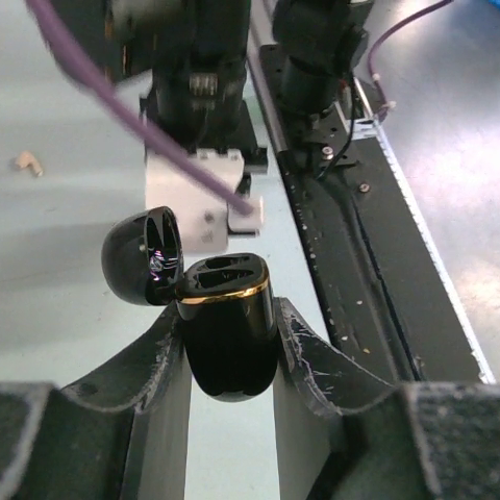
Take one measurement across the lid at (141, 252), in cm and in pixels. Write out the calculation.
Real size: about 2.4 cm
Edges: (141, 214), (141, 304)
Size in the image = 304 - 214 = 90 px
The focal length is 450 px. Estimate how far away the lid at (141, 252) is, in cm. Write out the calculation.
Distance from the camera = focal length * real size / size in the image = 450 * 2.4 / 90 = 12.0 cm
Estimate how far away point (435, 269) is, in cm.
43.2
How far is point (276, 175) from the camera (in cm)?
47.5
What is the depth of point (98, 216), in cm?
43.1
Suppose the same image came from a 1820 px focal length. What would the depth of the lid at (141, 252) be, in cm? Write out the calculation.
Distance from the camera = focal length * real size / size in the image = 1820 * 2.4 / 90 = 48.5 cm
